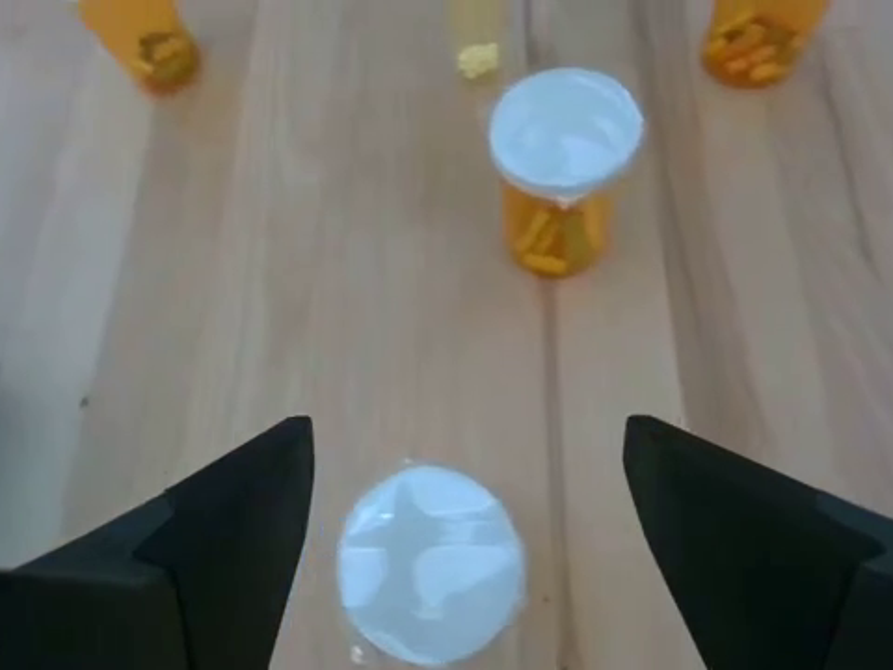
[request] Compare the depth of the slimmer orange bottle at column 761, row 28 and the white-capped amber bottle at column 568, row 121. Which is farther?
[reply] slimmer orange bottle
